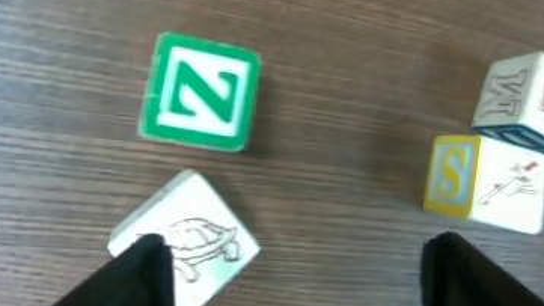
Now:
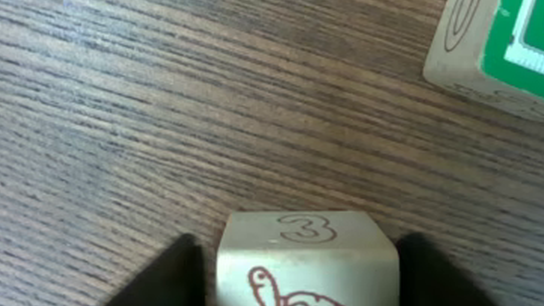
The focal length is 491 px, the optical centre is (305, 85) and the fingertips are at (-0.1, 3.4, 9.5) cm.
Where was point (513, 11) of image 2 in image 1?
[159, 93]
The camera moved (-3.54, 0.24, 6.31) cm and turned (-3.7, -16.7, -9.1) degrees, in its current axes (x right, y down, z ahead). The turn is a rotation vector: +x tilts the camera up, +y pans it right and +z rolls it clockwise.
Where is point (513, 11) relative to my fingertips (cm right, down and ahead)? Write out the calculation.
In image 1: (159, 93)
Lens distortion: small
With the camera's turn undone = (159, 93) rotated by (3.7, 16.7, 9.1) degrees = (309, 50)
Disparity in x = 309 - 513 = -204 px
Pixels from centre = 309 - 305 = 4 px
Depth = (focal length · move right - pixels from centre · move ahead) / disparity = (491 · (-3.54) - 4 · 6.31) / (-204) = (-1738.14 - 25.24) / (-204) = -1763.38 / (-204) = 8.6 cm
Right of the camera = (x - centre x) · depth / focal length = (513 - 305) · 8.6 / 491 = 3.6 cm
Down from the camera = (y - centre y) · depth / focal length = (11 - 85) · 8.6 / 491 = -1.3 cm
Offset = (right, down, depth) - fingertips = (3.6, -1.3, 8.6) - (-0.1, 3.4, 9.5) = (3.7, -4.7, -0.9) cm
Would the fingertips close on that exact spot? no
